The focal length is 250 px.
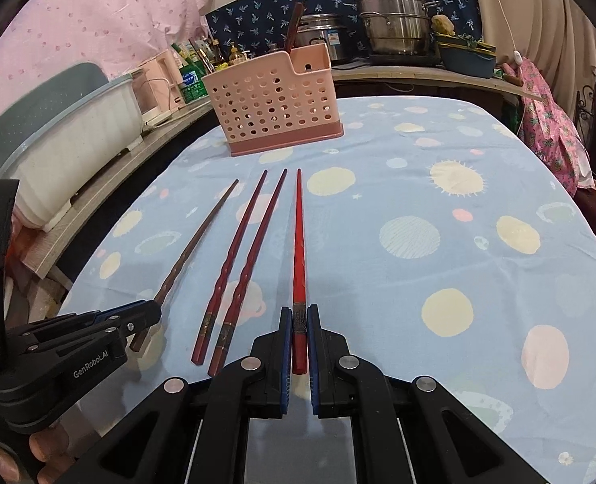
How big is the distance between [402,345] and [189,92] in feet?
3.337

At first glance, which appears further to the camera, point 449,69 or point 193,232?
point 449,69

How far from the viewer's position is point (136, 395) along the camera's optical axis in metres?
0.133

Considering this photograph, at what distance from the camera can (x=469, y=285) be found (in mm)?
138

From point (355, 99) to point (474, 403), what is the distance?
0.581 meters

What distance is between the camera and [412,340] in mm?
126

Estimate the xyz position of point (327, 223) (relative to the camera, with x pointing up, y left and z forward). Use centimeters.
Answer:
(1.6, -2.5, 21.4)

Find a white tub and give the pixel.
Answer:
(70, 143)

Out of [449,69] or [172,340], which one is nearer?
[172,340]

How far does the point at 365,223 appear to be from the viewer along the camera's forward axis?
0.667ft

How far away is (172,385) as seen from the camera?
59 mm

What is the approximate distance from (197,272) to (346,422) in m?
0.172

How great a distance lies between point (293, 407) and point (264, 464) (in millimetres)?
40

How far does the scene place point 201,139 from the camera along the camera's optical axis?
52.6 centimetres

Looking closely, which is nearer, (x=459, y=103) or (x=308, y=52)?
(x=308, y=52)

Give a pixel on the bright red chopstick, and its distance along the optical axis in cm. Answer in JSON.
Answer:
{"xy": [298, 245], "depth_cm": 18.9}

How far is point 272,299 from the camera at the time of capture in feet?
0.565

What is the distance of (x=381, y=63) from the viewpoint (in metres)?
0.723

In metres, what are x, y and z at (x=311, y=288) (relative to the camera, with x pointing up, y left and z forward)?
(-0.032, -0.009, 0.171)
